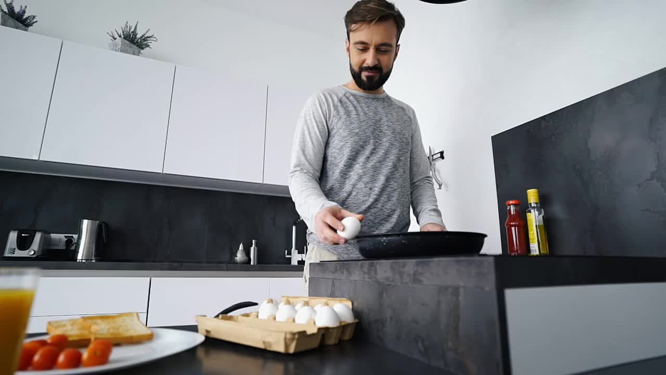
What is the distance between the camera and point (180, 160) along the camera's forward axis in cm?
216

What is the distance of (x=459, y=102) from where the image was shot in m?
2.05

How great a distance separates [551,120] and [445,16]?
1.13 m

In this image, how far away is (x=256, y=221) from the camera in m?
2.62

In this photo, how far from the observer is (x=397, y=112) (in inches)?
53.6

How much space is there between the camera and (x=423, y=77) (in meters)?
2.45

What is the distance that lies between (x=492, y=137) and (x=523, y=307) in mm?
1460

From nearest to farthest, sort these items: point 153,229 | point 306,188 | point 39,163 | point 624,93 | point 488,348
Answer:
point 488,348
point 306,188
point 624,93
point 39,163
point 153,229

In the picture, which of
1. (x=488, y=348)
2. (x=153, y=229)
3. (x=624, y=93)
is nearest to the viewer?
(x=488, y=348)

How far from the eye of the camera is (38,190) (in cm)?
213

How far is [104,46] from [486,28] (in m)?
2.36

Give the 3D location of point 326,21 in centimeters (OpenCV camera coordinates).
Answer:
(-5, -134, 292)

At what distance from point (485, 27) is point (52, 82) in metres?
2.33

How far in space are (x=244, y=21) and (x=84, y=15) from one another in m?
1.06

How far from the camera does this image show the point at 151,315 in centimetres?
176

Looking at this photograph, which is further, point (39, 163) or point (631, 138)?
point (39, 163)

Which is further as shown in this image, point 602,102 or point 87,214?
point 87,214

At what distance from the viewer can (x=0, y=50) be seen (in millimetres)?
1873

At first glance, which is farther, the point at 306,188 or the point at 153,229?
the point at 153,229

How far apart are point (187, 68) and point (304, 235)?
1.37m

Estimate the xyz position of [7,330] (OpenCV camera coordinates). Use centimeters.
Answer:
(-29, 13, 32)

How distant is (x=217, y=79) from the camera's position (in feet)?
7.61

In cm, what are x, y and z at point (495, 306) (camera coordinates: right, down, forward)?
(19, 14, 42)
